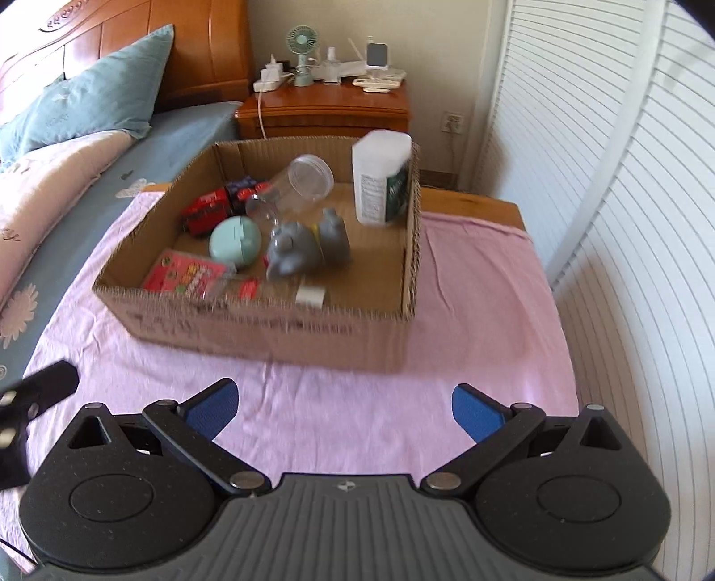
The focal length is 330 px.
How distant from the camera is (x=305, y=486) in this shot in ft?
0.18

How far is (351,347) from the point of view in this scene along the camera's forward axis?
0.717 feet

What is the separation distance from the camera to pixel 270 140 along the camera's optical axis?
35.1cm

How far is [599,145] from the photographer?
1.363 feet

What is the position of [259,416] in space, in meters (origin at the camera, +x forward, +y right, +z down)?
(0.234, -0.065, 0.081)

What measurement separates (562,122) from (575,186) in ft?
0.55

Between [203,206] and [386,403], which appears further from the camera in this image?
[203,206]

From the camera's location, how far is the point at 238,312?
0.20 m

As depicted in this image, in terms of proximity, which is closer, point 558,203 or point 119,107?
point 558,203

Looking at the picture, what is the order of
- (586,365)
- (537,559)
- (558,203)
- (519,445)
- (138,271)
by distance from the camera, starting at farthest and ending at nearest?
(558,203), (586,365), (138,271), (519,445), (537,559)

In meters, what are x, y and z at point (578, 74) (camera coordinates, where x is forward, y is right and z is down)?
(0.422, 0.470, -0.470)

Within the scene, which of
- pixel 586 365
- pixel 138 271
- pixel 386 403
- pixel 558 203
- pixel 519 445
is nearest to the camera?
pixel 519 445

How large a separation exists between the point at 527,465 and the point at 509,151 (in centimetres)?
108.0

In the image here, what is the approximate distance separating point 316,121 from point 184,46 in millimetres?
572

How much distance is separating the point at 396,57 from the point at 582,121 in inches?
29.12

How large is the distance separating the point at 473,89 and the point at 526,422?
50.50 inches

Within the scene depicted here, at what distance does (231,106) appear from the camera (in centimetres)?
84.3

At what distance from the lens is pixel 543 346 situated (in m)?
0.26

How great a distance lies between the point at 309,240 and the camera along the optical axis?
257 mm

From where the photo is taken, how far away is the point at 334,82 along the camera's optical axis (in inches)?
34.40

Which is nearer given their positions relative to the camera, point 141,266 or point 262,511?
point 262,511

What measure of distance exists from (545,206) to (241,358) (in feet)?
2.44

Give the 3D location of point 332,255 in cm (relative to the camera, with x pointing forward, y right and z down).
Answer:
(27.0, -1.1, -4.2)
